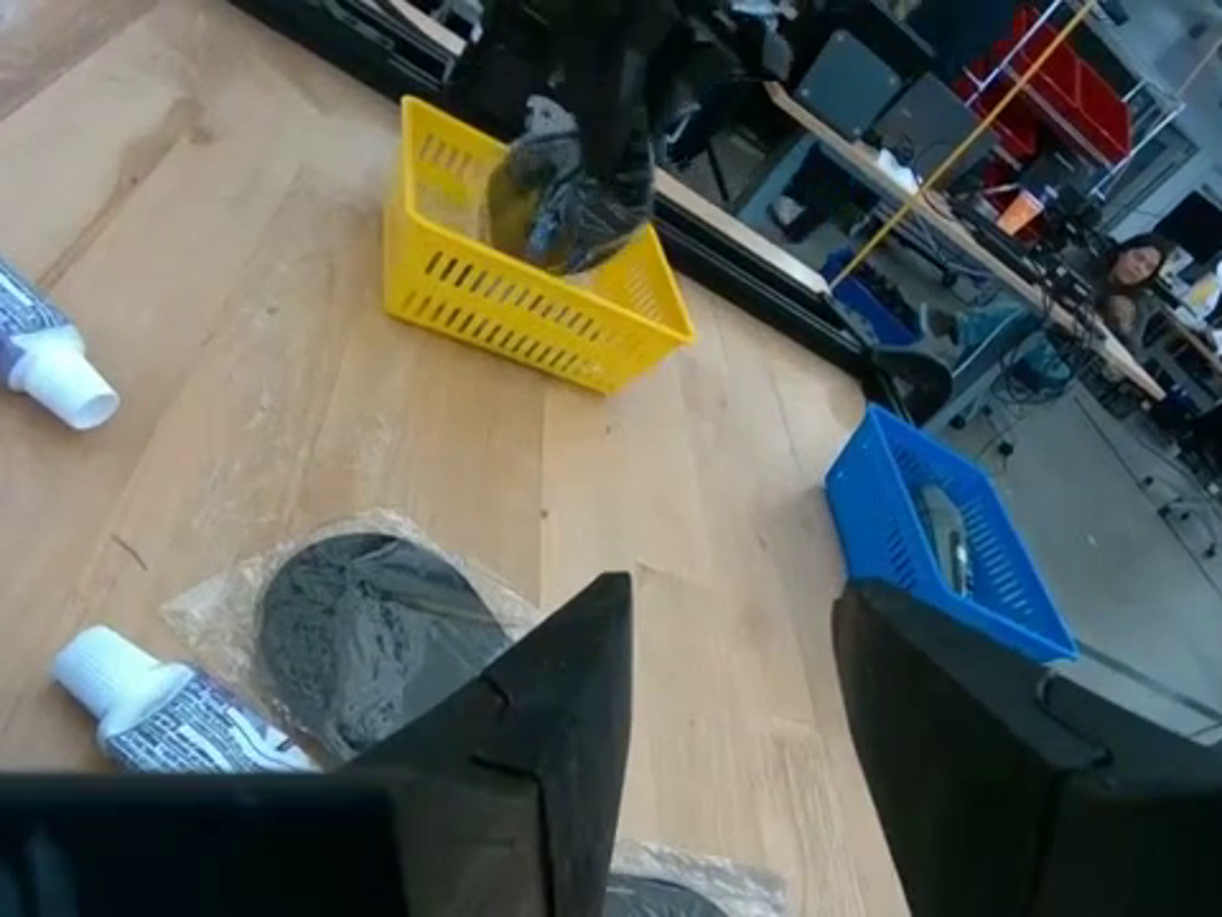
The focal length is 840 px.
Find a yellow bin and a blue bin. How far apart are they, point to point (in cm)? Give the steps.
Yellow bin: pixel (586, 327), depth: about 39.0 cm
Blue bin: pixel (892, 546), depth: about 43.8 cm
Gap in the image plane: about 19.0 cm
Depth gap = 43.8 - 39.0 = 4.8 cm
Straight-line distance = sqrt(gap in the image plane^2 + depth gap^2) = sqrt(19.0^2 + 4.8^2) = 19.6 cm
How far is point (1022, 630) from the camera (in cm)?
42.0
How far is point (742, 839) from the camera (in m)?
0.30
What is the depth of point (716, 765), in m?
0.31
